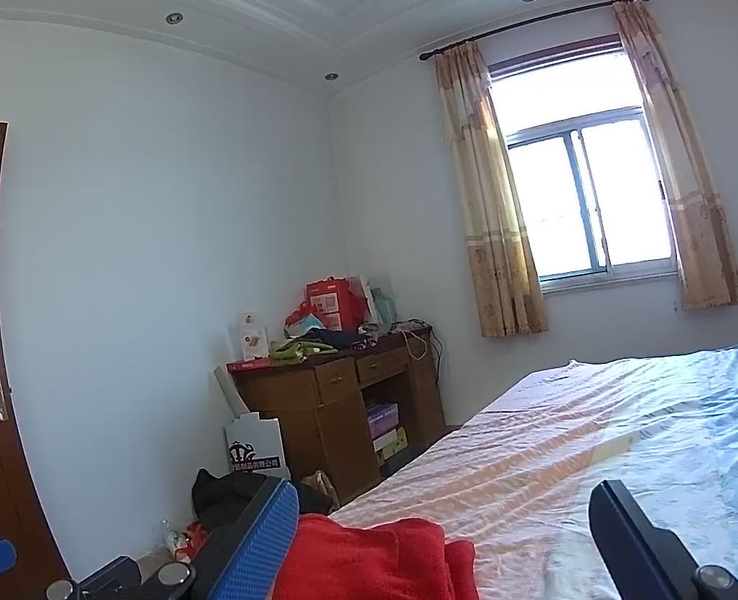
[request] Does point (392, 422) lie beyond 2 m of the camera? Yes or no?
[reply] Yes
[request] Between point (648, 17) and point (387, 38), which is further from where the shot was taken?
[reply] Point (387, 38)
[request] Please verify whether the lens is less than 1 m from point (151, 68). Yes or no?
[reply] No
[request] Check which of point (708, 290) and point (370, 13) is farther from the camera.
[reply] Point (370, 13)
[request] What is the depth value of point (200, 271)? Roughly is fine.
[reply] About 2.2 m
[request] What's the distance between point (151, 68) and point (200, 271)? Roughly is fine.
[reply] About 1.2 m
